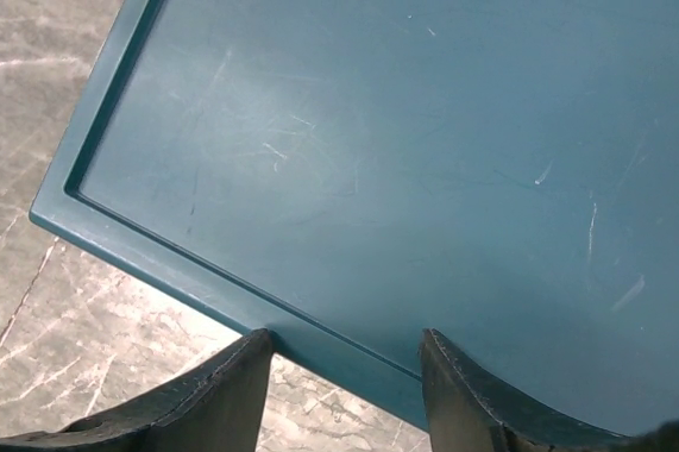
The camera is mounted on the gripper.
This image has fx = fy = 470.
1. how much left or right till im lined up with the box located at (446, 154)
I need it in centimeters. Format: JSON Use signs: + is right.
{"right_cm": 3.2}
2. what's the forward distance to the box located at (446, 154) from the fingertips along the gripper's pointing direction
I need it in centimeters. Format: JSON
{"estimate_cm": 4.4}
